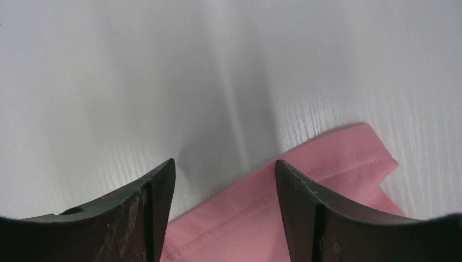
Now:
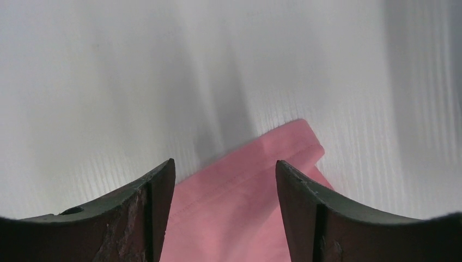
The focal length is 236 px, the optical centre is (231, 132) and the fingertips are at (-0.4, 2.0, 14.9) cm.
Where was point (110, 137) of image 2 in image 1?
[123, 139]
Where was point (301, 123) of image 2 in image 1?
[359, 128]
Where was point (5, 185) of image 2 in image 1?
[23, 187]
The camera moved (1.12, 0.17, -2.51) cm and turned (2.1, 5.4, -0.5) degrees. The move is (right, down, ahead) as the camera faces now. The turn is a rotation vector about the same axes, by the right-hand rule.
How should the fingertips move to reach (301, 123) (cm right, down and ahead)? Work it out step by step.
In image 1: (359, 128)
Lens distortion: small
With the camera's turn undone = (359, 128) rotated by (-2.1, -5.4, 0.5) degrees = (332, 138)
Shift in x = 332 - 301 = 31 px
Pixels from centre = 332 - 231 = 101 px
Depth = (focal length · move right - pixels from centre · move ahead) / shift = (236 · 1.12 - 101 · (-2.51)) / 31 = (264.32 - (-253.51)) / 31 = 517.83 / 31 = 16.7 cm
Right of the camera = (x - centre x) · depth / focal length = (301 - 231) · 16.7 / 236 = 5.0 cm
Down from the camera = (y - centre y) · depth / focal length = (123 - 132) · 16.7 / 236 = -0.6 cm
From the fingertips = (right, down, depth) - fingertips = (5.0, -0.6, 16.7) - (-0.4, 2.0, 14.9) = (5.4, -2.6, 1.8) cm
Between the fingers? no
